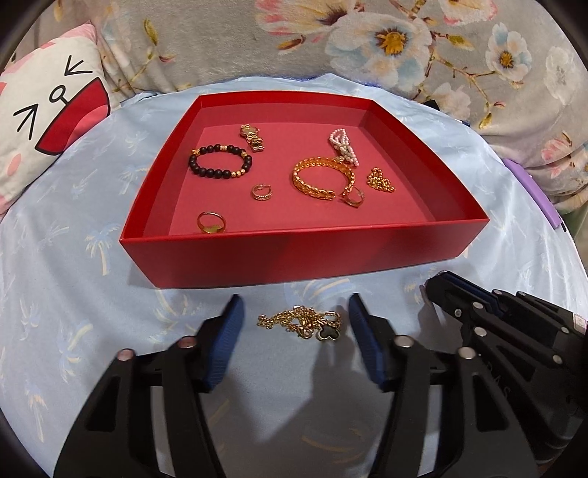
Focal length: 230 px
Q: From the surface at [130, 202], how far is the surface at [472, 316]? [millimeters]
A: 270 mm
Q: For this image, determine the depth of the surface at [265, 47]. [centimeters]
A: 32 cm
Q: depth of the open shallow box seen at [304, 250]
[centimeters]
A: 11 cm
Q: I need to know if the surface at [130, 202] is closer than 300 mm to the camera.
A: Yes
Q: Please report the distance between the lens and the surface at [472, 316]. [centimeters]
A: 9 cm
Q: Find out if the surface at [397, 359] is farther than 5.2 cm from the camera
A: Yes
